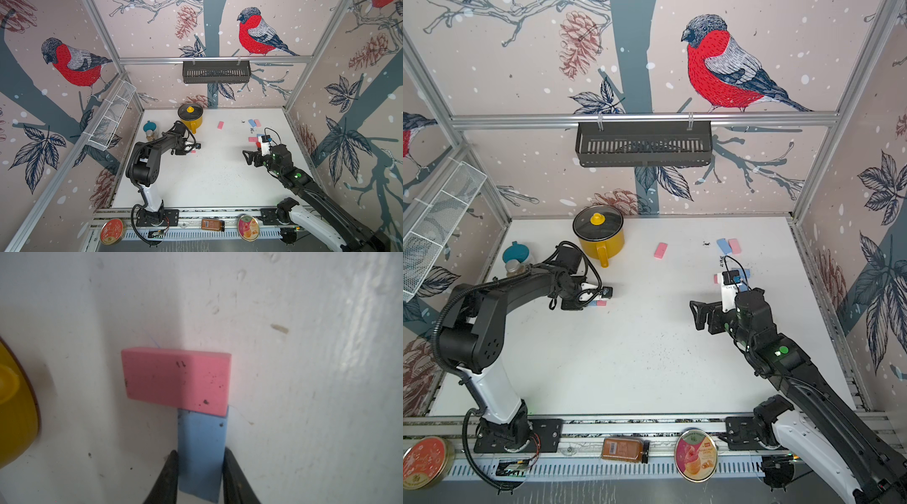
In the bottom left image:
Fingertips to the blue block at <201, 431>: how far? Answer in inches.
approximately 1.1 inches
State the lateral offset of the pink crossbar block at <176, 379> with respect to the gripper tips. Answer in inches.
left: 0.5 inches
